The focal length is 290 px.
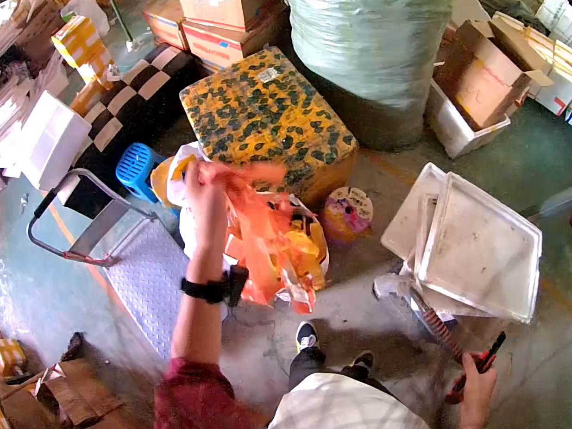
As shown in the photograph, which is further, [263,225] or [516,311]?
[516,311]

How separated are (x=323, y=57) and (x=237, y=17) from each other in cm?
49.3

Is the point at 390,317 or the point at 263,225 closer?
the point at 263,225

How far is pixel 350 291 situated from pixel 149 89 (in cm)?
161.4

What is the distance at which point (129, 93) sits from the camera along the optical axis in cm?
138.6

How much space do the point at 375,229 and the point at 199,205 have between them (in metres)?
1.074

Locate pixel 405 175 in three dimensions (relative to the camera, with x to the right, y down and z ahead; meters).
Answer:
(0.671, -0.218, 1.495)

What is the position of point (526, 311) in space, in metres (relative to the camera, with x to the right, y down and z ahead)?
(0.951, 0.410, 0.795)

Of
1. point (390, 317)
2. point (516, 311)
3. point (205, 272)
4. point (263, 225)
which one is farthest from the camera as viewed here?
point (390, 317)

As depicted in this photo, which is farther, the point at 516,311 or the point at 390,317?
the point at 390,317

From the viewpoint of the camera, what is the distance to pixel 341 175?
125.3cm

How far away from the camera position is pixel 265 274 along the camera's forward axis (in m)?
0.695

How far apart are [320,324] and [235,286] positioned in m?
1.139

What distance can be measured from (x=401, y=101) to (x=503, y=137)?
42.76 inches

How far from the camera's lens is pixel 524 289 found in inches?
32.98

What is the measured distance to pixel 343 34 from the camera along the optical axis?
3.138ft

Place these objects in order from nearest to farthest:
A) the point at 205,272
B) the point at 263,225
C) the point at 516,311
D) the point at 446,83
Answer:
the point at 205,272, the point at 263,225, the point at 516,311, the point at 446,83

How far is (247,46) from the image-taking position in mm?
1266

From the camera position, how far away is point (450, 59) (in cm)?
140.0

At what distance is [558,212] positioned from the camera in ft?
3.749

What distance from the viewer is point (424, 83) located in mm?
1224

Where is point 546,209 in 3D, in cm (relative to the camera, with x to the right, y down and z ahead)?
(151.1, -1.5, 114.8)

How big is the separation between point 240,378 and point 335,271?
74.7 cm
